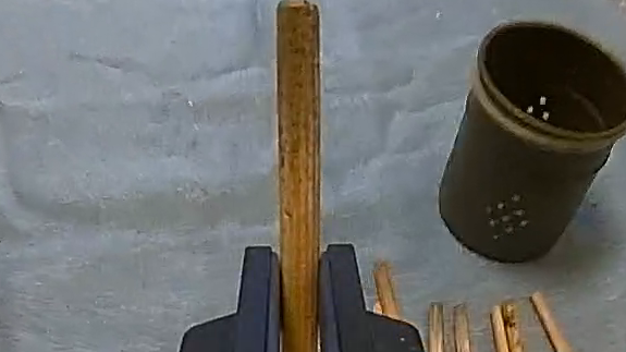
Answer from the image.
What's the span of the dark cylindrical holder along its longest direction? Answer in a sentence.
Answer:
The object referred to as the dark cylindrical holder is roughly 12.2 centimetres long.
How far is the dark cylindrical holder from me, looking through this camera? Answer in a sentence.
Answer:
The distance between the lens and the dark cylindrical holder is 32.8 centimetres.
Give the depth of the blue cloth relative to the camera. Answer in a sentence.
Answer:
The scene depth at the blue cloth is 35.7 centimetres.
